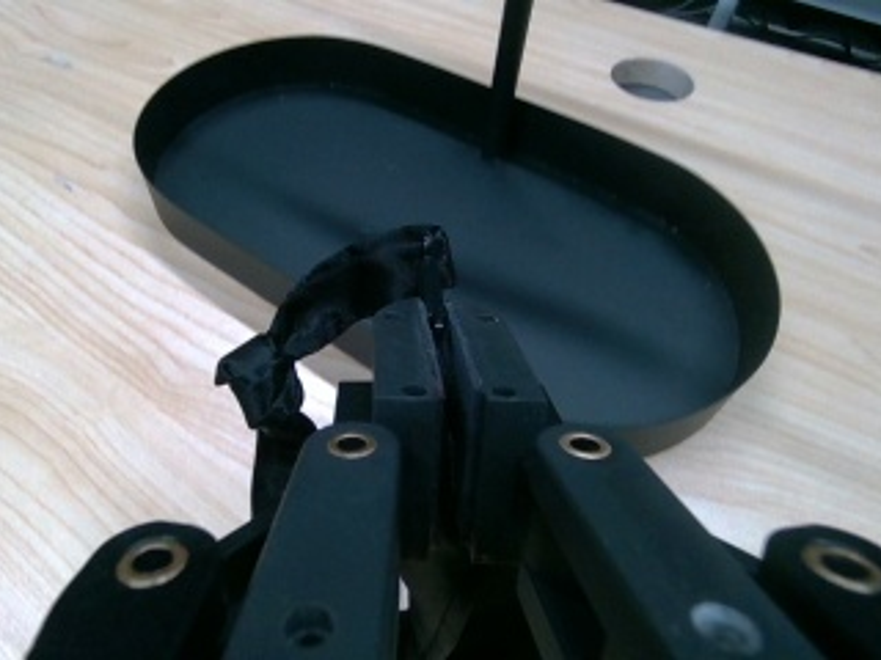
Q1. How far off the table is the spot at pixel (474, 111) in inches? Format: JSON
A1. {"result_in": 0.8}

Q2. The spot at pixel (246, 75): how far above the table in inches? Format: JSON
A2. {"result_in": 0.6}

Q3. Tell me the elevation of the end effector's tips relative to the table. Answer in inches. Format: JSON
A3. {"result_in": 4.0}

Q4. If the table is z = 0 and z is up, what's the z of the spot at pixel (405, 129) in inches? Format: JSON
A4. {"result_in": 0.0}

